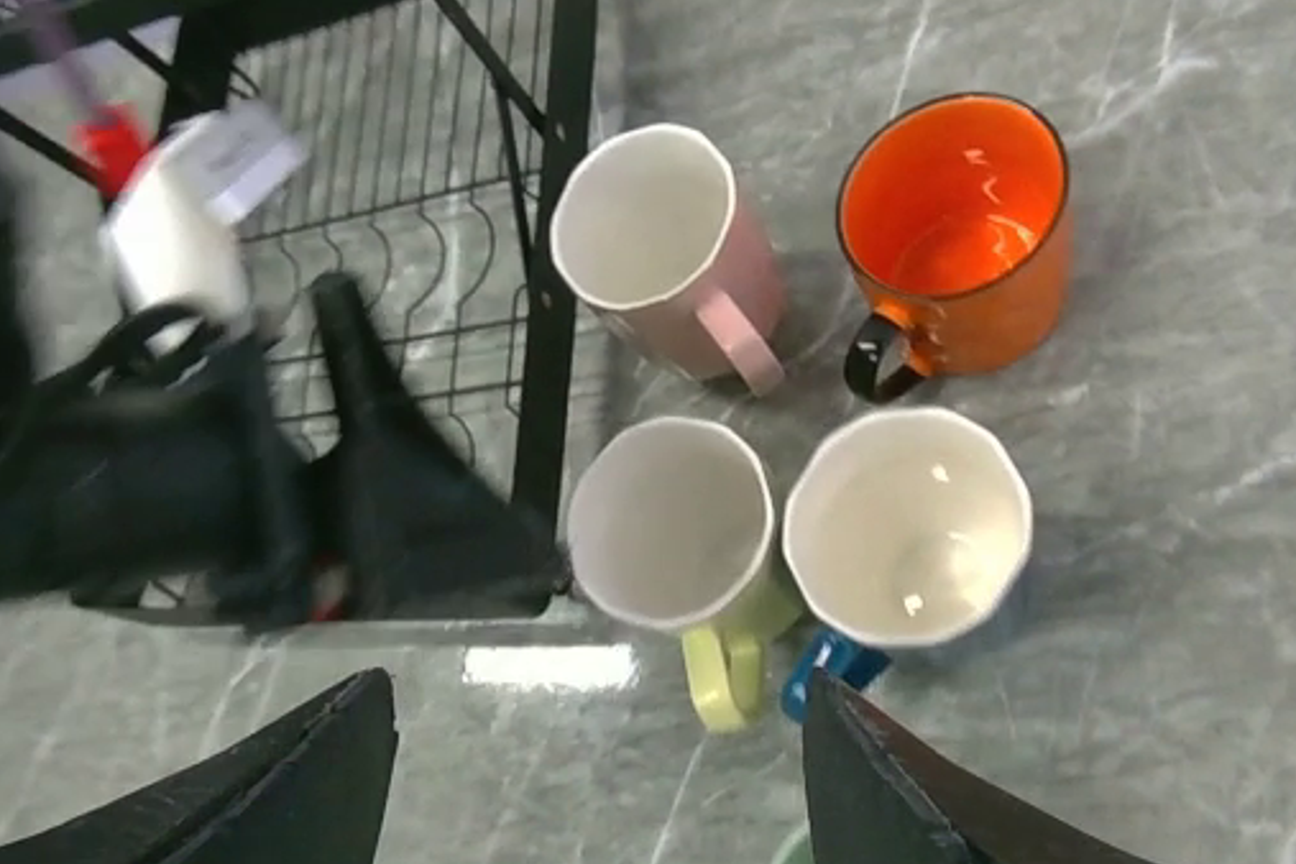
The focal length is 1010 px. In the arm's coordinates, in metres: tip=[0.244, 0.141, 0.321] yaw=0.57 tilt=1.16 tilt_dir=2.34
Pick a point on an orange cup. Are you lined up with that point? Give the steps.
Orange cup: pixel (952, 210)
Spot straight below the gripper: (931, 778)
Gap right in the image ≈ 0.030 m
Gap up in the image ≈ 0.248 m
Image right, in the arm's axes = (cos(yaw), sin(yaw)) = (cos(0.57), sin(0.57)) = (0.842, 0.540)
Image up, in the arm's axes = (-sin(yaw), cos(yaw)) = (-0.540, 0.842)
Move = gap right * image right + gap up * image up = 0.030 * (0.842, 0.540) + 0.248 * (-0.540, 0.842) = (-0.109, 0.225) m
Goal = tip + move = (0.244, 0.141) + (-0.109, 0.225) = (0.135, 0.366) m
Length of the move = sqrt((-0.109)^2 + 0.225^2) = 0.250 m
Lined up (within 0.02 m)? 0.250 >= 0.02, so no
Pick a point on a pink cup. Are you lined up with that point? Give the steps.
Pink cup: pixel (655, 241)
Spot straight below the gripper: (931, 778)
Gap right in the image ≈ -0.088 m
Gap up in the image ≈ 0.228 m
Image right, in the arm's axes = (cos(yaw), sin(yaw)) = (cos(0.57), sin(0.57)) = (0.842, 0.540)
Image up, in the arm's axes = (-sin(yaw), cos(yaw)) = (-0.540, 0.842)
Move = gap right * image right + gap up * image up = -0.088 * (0.842, 0.540) + 0.228 * (-0.540, 0.842) = (-0.197, 0.144) m
Goal = tip + move = (0.244, 0.141) + (-0.197, 0.144) = (0.047, 0.285) m
Length of the move = sqrt((-0.197)^2 + 0.144^2) = 0.244 m
Lined up (within 0.02 m)? 0.244 >= 0.02, so no
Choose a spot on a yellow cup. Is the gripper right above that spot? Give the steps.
Yellow cup: pixel (673, 517)
Spot straight below the gripper: (931, 778)
Gap right in the image ≈ -0.075 m
Gap up in the image ≈ 0.097 m
Image right, in the arm's axes = (cos(yaw), sin(yaw)) = (cos(0.57), sin(0.57)) = (0.842, 0.540)
Image up, in the arm's axes = (-sin(yaw), cos(yaw)) = (-0.540, 0.842)
Move = gap right * image right + gap up * image up = -0.075 * (0.842, 0.540) + 0.097 * (-0.540, 0.842) = (-0.116, 0.041) m
Goal = tip + move = (0.244, 0.141) + (-0.116, 0.041) = (0.128, 0.182) m
Length of the move = sqrt((-0.116)^2 + 0.041^2) = 0.123 m
Lined up (within 0.02 m)? 0.123 >= 0.02, so no
